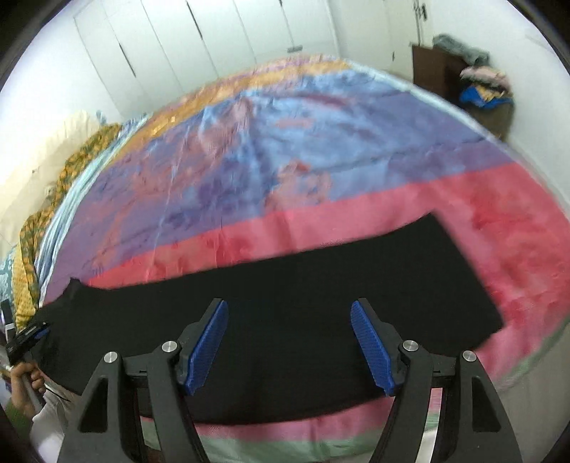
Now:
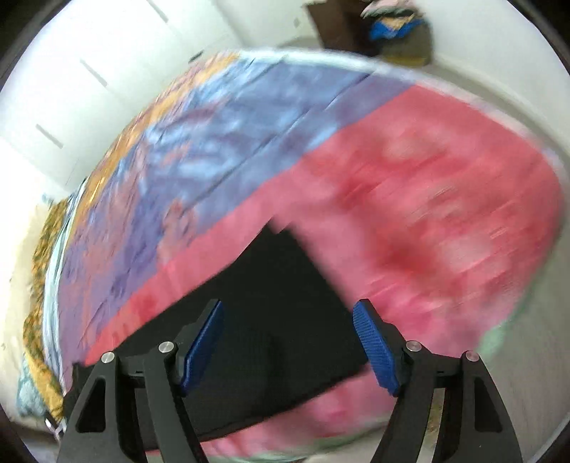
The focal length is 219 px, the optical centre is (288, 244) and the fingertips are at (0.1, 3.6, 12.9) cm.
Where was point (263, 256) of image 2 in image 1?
[420, 239]
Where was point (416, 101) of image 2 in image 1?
[516, 175]
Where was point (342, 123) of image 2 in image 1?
[467, 167]
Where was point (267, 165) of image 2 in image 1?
[409, 171]
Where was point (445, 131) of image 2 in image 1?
[531, 204]
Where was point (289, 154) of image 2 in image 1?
[428, 171]
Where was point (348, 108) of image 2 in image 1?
[471, 158]
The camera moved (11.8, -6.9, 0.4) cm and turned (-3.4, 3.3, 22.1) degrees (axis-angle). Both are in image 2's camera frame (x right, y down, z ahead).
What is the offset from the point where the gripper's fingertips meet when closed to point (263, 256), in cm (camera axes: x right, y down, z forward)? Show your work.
Match in image 1: (420, 239)
Lens distortion: too large to triangulate
Estimated depth ≈ 18.5 cm
Right of the camera = (x − centre x) × depth ÷ focal length = (263 − 288) × 18.5 ÷ 219 = -2.1 cm
Down from the camera = (y − centre y) × depth ÷ focal length = (256 − 244) × 18.5 ÷ 219 = 1.0 cm
Offset = (right, down, depth) − fingertips = (-2.1, 1.0, 18.5) − (0.1, 3.6, 12.9) = (-2.2, -2.6, 5.6) cm
Between the fingers? no
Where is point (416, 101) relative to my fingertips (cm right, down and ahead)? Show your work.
Match in image 1: (516, 175)
Lens distortion: too large to triangulate
Estimated depth ≈ 18.0 cm
Right of the camera ≈ 14.9 cm
Down from the camera ≈ -16.5 cm
Offset = (right, down, depth) − fingertips = (14.9, -16.5, 18.0) − (0.1, 3.6, 12.9) = (14.8, -20.1, 5.1) cm
Between the fingers? no
